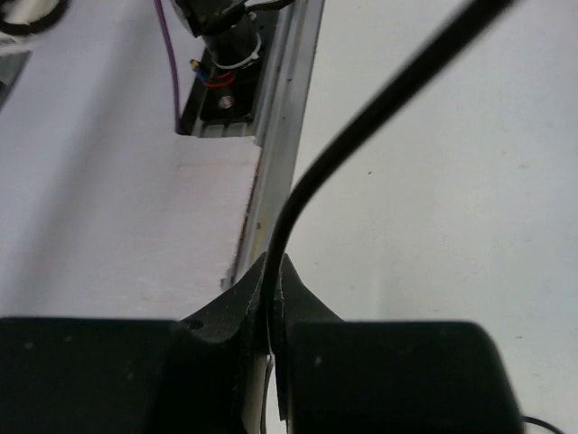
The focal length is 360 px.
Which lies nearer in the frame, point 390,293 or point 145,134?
point 390,293

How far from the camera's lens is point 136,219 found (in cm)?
39.5

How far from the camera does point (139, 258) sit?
369 millimetres

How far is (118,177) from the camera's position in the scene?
43.5 cm

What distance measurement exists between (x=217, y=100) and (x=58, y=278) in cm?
27.5

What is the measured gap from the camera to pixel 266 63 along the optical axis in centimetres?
43.7

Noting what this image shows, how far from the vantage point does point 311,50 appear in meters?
0.438

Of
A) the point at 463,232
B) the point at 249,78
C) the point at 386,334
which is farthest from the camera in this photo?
the point at 249,78

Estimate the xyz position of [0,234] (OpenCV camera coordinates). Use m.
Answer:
(-0.376, 0.016, 0.455)

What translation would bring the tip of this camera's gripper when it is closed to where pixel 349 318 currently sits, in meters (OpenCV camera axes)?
(0.055, 0.061, 0.134)

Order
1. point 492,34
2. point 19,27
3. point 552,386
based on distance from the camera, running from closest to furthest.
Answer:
point 552,386, point 492,34, point 19,27

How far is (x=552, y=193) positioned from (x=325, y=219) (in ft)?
0.605

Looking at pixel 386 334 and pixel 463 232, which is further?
pixel 463 232

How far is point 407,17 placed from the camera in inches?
16.04

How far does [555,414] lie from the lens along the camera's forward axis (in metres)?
0.223

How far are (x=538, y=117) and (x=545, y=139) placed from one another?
0.025m

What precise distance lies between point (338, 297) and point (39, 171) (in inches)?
17.97

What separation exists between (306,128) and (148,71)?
11.30 inches

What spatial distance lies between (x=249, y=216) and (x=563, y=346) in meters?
0.268

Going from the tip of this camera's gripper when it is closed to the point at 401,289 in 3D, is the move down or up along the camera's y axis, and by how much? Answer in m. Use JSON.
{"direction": "down", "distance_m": 0.037}

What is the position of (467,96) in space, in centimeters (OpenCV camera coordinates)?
(17.3, -12.2, 34.0)

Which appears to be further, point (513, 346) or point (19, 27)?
point (19, 27)

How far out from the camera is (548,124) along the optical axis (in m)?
0.304

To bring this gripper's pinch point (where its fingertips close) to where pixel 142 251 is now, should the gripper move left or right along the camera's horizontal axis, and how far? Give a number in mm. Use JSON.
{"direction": "left", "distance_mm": 149}

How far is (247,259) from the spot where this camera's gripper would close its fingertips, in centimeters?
19.1

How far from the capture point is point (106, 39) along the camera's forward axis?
58.8 centimetres

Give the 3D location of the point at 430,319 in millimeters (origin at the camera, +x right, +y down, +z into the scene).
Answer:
(107, 74, 267)
